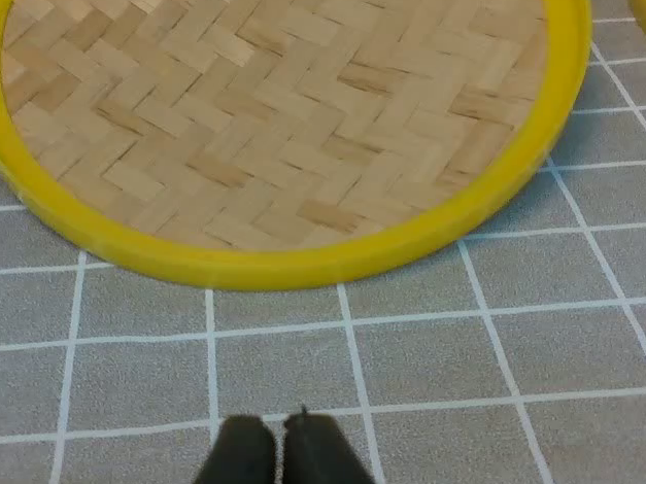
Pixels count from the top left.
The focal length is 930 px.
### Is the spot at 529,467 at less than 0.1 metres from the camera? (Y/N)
N.

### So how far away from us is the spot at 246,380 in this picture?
I'd say 0.299 metres.

